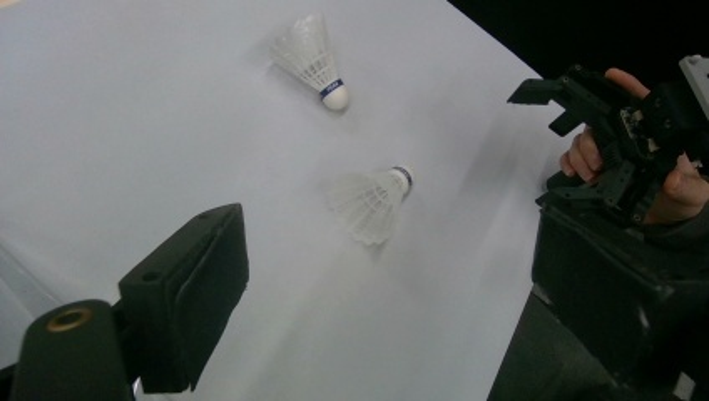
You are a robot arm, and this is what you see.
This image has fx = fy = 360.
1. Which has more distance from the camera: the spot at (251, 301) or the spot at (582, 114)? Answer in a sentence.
From the camera's viewpoint, the farther of the spot at (582, 114) and the spot at (251, 301) is the spot at (582, 114).
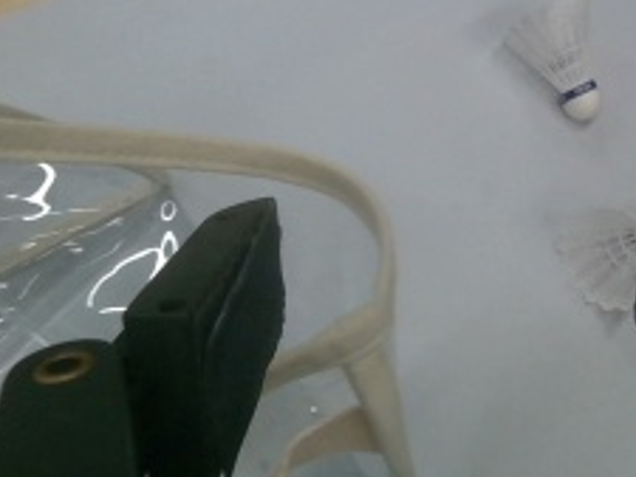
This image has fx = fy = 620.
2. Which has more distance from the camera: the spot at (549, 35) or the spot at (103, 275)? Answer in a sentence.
From the camera's viewpoint, the farther of the spot at (103, 275) and the spot at (549, 35) is the spot at (549, 35).
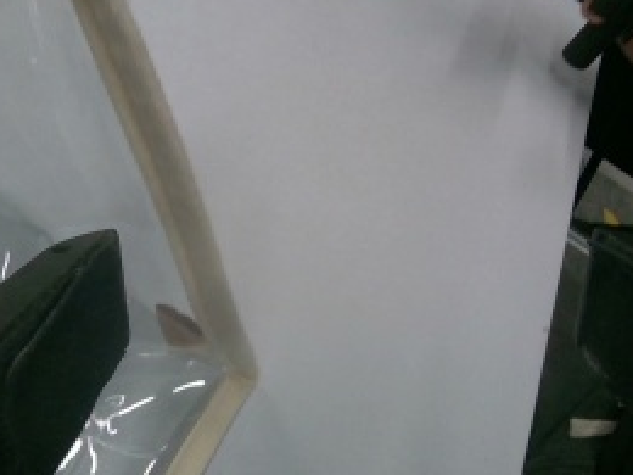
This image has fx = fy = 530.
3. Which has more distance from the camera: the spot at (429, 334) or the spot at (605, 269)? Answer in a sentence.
From the camera's viewpoint, the farther of the spot at (605, 269) and the spot at (429, 334) is the spot at (429, 334).
